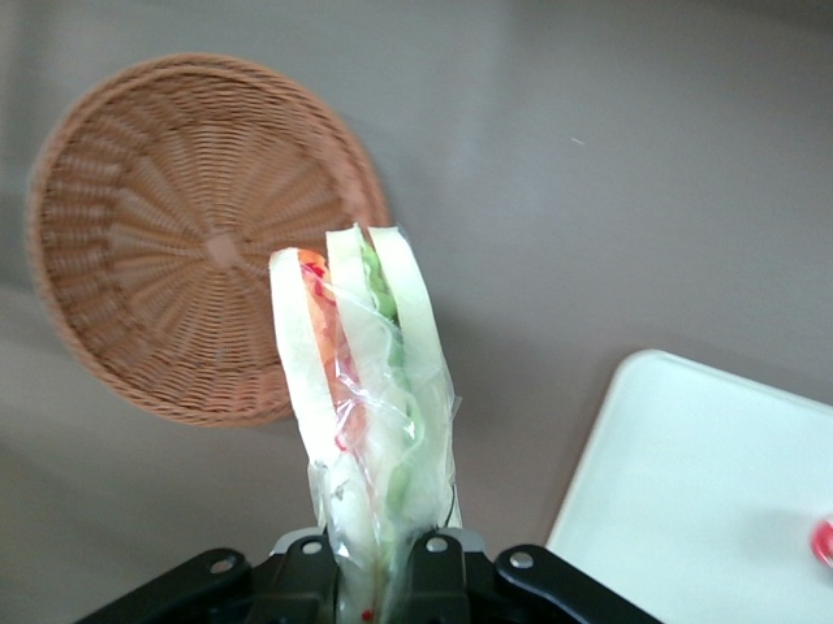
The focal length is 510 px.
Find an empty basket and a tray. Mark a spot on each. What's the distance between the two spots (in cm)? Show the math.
Empty basket: at (195, 234), depth ≈ 43.8 cm
Tray: at (717, 494), depth ≈ 46.5 cm
Offset across the image ≈ 52.8 cm
Depth offset = 46.5 - 43.8 = 2.7 cm
Distance = sqrt(offset across the image^2 + depth offset^2) = sqrt(52.8^2 + 2.7^2) = 52.9 cm
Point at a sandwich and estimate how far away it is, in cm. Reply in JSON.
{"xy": [368, 391], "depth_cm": 13.8}
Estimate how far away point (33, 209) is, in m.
0.396
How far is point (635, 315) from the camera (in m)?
0.445
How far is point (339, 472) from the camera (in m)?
0.128
